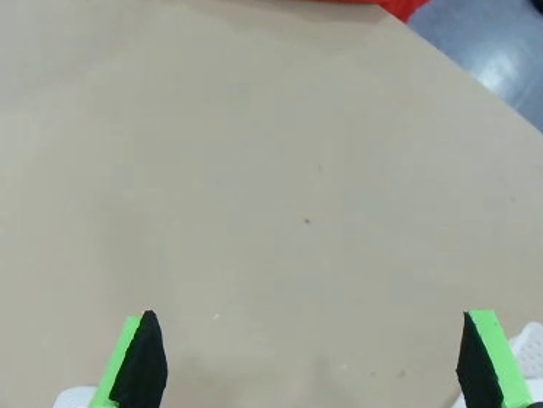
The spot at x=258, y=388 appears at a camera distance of 15.9 in.
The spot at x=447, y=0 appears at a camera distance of 68.9 in.
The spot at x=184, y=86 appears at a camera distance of 19.4 in.
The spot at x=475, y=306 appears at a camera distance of 17.5 in.
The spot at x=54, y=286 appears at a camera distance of 16.3 in.
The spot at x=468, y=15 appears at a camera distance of 68.6 in.
